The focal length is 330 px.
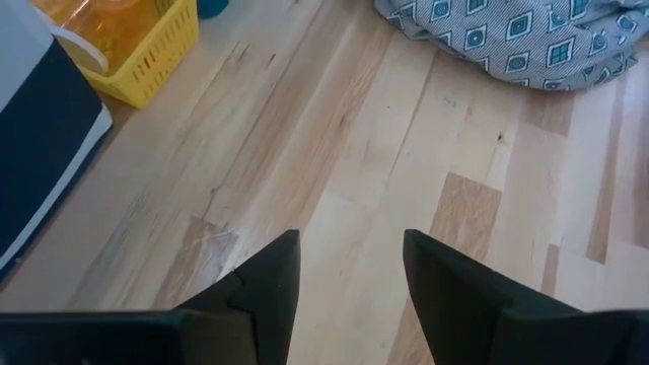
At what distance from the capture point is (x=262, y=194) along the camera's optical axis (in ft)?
0.852

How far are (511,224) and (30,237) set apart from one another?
1.180 ft

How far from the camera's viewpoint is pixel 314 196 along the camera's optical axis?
261mm

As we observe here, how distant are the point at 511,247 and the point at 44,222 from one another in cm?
35.1

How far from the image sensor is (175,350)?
0.118ft

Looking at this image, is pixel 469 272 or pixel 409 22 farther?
pixel 409 22

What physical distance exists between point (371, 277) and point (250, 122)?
0.528ft

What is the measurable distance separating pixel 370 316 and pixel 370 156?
0.125 meters

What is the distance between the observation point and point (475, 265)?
0.253 ft

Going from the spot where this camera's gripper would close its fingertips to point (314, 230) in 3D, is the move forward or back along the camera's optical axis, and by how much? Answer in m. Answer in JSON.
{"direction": "forward", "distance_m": 0.143}

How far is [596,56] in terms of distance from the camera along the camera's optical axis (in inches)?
10.13

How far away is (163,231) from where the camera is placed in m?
0.246

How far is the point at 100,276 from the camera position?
0.233m

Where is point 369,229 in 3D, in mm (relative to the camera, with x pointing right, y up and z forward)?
(33, -34, 254)

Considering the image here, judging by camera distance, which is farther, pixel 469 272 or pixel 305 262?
pixel 305 262

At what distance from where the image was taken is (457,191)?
0.268 m

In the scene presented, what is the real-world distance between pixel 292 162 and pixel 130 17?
0.612 feet

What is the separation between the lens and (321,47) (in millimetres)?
310

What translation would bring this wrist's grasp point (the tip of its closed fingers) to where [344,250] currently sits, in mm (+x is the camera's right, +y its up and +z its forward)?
(3, -30, 138)

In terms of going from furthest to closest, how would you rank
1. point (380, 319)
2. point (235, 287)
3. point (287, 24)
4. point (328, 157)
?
point (287, 24)
point (328, 157)
point (380, 319)
point (235, 287)

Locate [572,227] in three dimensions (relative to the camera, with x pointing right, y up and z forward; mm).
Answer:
(198, -33, 261)

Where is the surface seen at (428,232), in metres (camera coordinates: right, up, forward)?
(0.079, -0.036, 0.255)

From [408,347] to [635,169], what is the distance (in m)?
0.251

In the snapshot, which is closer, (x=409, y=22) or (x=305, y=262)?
(x=305, y=262)

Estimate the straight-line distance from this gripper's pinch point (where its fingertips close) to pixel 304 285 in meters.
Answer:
0.142

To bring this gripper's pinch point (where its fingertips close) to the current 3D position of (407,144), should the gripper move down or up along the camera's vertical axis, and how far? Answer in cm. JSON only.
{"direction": "up", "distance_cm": 5.5}

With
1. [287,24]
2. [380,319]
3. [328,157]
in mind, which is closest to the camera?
[380,319]
